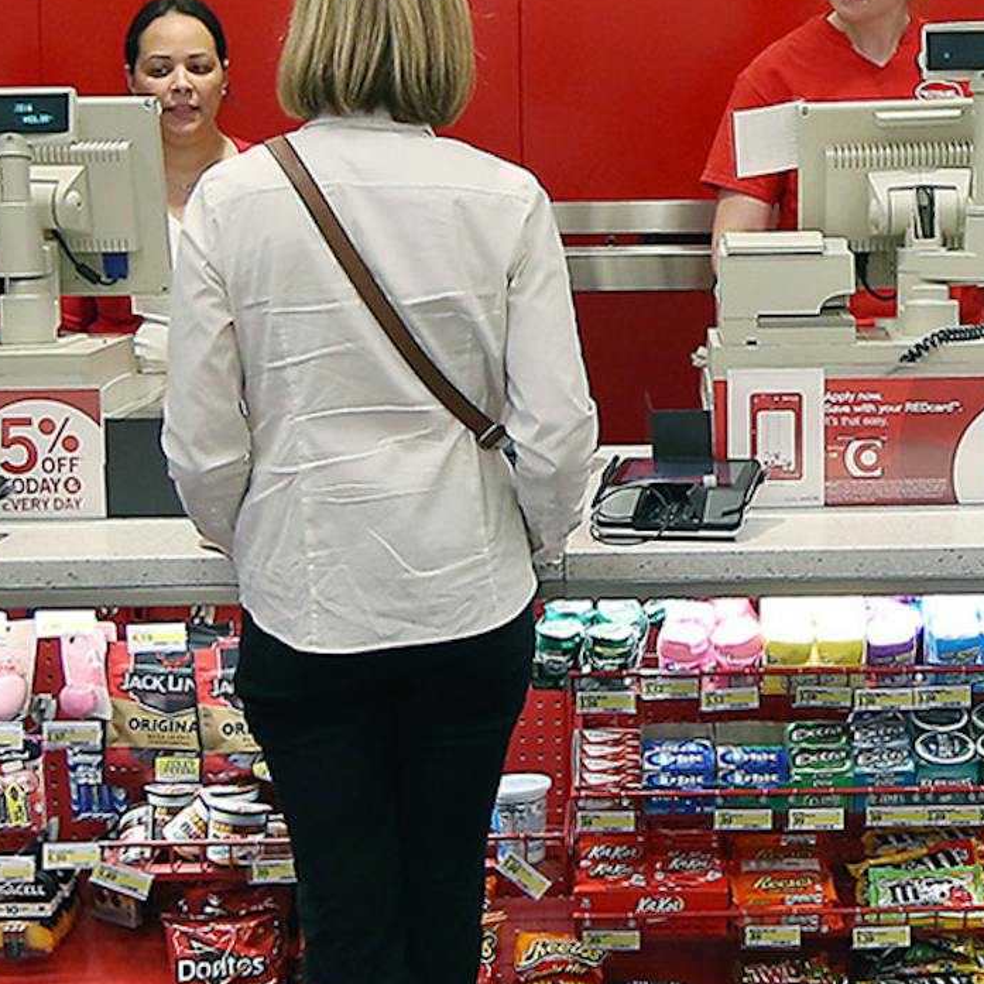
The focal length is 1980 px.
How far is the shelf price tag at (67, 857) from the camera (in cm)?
290.2
